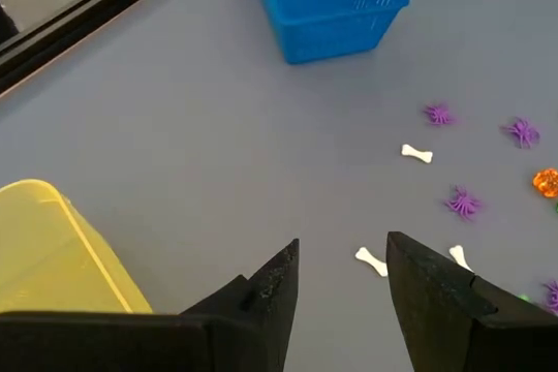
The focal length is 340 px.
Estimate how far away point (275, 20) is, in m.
0.27
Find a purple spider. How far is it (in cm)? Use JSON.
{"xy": [464, 205], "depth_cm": 25.6}
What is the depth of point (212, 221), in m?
0.24
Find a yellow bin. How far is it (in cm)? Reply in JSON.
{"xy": [47, 267], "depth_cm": 21.7}
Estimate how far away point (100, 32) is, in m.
0.31
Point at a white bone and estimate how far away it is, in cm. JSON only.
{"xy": [364, 256], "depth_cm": 23.3}
